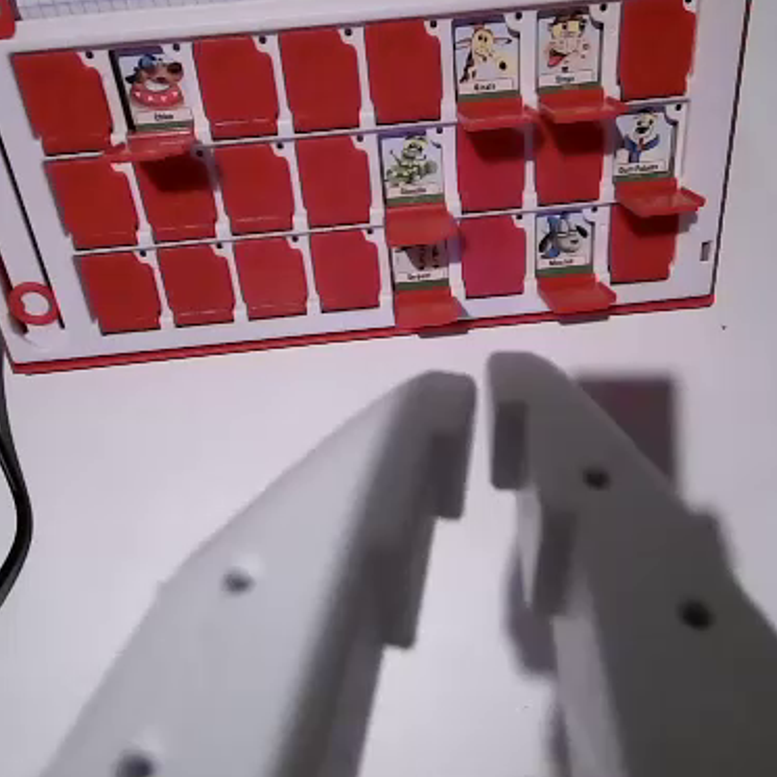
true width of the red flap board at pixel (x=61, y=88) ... 1.2 inches
